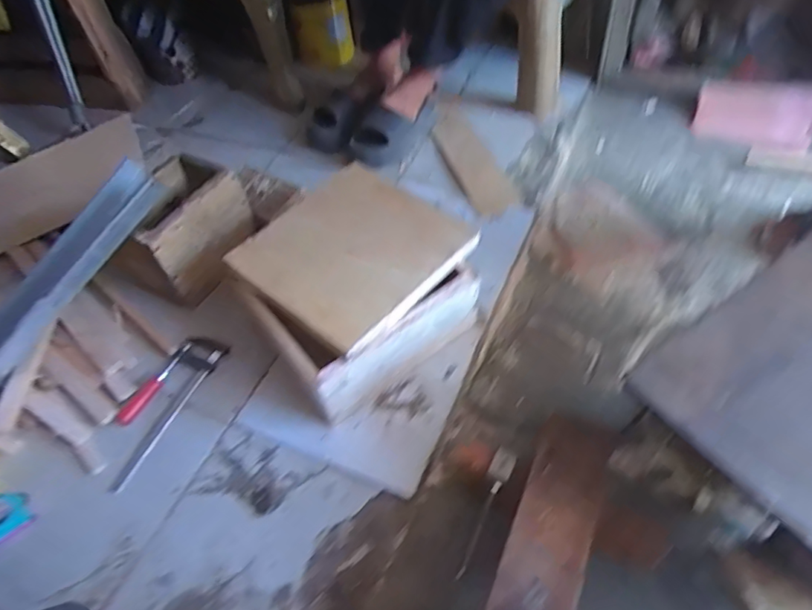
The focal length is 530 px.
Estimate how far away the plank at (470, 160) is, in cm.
111.4
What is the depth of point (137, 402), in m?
0.792
